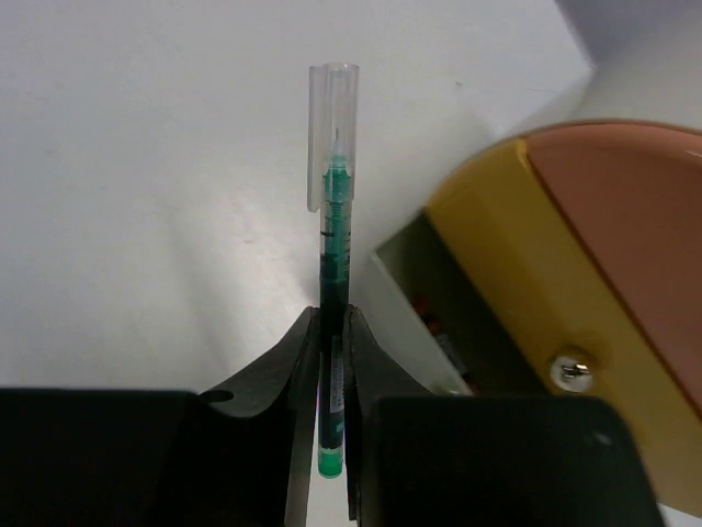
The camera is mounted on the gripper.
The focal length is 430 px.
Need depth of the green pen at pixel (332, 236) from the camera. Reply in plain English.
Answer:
Looking through the camera, the green pen at pixel (332, 236) is about 5.6 inches away.
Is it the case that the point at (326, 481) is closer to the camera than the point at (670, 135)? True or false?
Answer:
false
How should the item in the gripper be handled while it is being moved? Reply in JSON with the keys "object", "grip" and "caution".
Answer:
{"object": "capped pen", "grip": "hold the barrel firmly but without crushing it", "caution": "keep the cap from knocking against anything nearby"}
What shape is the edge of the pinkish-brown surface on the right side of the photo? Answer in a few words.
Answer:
Curved, like an arc
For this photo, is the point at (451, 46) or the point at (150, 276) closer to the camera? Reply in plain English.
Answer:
Of the two, the point at (451, 46) and the point at (150, 276), the one nearest the camera is the point at (150, 276).
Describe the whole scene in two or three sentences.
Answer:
A dark gripper is holding a green pen with a clear cap above a pale, shiny surface. On the right is a yellow object with a pinkish-brown part and a shiny metal knob or screw, next to what looks like an open compartment with some small things inside.
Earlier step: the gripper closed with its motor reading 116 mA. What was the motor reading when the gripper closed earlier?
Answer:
The motor reading was 116 mA when the gripper closed.
